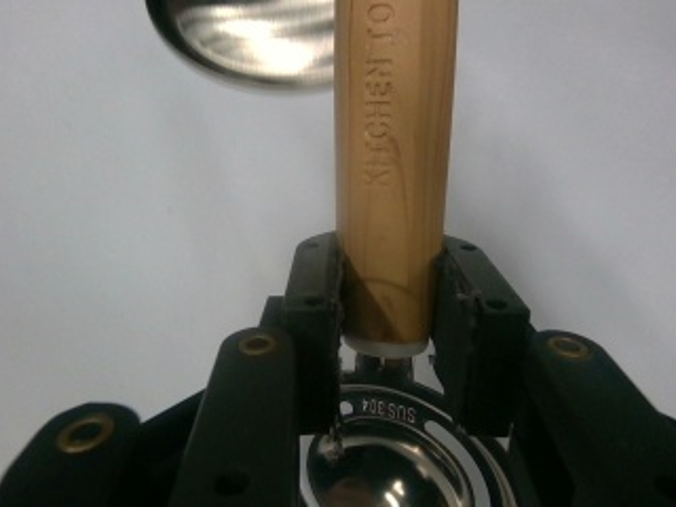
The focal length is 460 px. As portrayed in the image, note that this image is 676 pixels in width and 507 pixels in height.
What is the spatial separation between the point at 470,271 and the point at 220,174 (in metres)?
0.143

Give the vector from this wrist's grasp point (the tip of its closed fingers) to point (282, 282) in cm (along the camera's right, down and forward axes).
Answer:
(-3.2, 0.5, 7.4)

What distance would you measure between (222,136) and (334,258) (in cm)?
13.6

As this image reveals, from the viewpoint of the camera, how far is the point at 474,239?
0.629ft

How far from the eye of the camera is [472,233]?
193 mm

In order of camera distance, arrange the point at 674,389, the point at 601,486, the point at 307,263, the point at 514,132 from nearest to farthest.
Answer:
the point at 601,486, the point at 307,263, the point at 674,389, the point at 514,132

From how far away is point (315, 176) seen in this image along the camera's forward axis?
0.661 feet

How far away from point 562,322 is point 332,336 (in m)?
0.137

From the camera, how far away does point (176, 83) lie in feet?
0.714

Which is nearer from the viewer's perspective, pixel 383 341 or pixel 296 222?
pixel 383 341

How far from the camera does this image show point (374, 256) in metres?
0.093

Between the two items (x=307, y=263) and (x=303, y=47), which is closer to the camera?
(x=307, y=263)

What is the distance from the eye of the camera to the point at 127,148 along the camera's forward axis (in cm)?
20.6

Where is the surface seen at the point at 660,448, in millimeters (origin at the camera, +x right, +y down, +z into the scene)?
(37, 22, 52)

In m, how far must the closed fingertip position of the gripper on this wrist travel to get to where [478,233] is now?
0.096

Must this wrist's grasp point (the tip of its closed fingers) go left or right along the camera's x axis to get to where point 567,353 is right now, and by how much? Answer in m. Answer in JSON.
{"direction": "right", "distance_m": 0.026}

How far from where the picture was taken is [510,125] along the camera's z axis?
20.9 cm

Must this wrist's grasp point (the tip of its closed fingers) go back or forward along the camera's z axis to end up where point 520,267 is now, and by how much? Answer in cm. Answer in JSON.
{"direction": "forward", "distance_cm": 7.5}

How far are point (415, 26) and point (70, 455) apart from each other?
0.280 ft

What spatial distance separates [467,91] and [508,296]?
16.3 cm

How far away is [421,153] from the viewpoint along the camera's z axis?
0.292ft

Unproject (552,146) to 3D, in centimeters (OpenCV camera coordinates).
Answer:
(9.7, -4.8, 20.5)

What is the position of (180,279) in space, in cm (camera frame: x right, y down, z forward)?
(-6.4, 1.1, 18.7)

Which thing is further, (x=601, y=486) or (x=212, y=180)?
(x=212, y=180)

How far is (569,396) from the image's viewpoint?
6.1 centimetres

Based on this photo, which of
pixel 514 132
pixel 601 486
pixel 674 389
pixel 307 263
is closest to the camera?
pixel 601 486

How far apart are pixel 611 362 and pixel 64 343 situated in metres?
0.186
